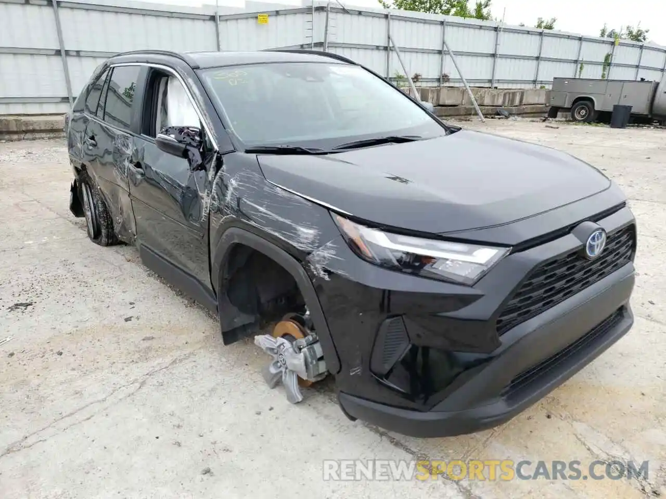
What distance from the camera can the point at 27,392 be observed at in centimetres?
262

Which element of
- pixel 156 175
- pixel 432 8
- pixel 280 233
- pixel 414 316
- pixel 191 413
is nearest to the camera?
pixel 414 316

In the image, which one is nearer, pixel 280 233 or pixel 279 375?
pixel 280 233

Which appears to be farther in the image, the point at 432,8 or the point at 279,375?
the point at 432,8

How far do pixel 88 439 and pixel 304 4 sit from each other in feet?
43.1

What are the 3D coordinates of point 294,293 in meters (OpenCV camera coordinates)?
(-0.20, 0.23, 2.65)

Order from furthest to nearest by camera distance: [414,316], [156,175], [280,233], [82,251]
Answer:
1. [82,251]
2. [156,175]
3. [280,233]
4. [414,316]

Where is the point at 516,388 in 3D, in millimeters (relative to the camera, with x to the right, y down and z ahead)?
(692, 525, 1903)

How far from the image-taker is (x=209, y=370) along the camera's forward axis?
9.16 ft

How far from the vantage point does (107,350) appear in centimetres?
300

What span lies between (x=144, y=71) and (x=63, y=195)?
387 cm

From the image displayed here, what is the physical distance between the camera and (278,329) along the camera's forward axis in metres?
2.52

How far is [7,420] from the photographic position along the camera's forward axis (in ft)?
7.92

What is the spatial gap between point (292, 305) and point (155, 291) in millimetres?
1524

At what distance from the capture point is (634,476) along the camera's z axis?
205 cm

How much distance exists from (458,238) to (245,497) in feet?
4.24

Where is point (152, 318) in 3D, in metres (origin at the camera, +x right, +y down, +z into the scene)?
(-1.21, 0.46, 3.37)

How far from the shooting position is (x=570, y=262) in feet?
6.35

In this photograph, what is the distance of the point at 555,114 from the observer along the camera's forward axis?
16031 mm

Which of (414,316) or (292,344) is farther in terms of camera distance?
(292,344)

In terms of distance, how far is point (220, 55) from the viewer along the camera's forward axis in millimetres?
3107

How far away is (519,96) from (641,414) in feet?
55.5

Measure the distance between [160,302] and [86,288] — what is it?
0.67 metres
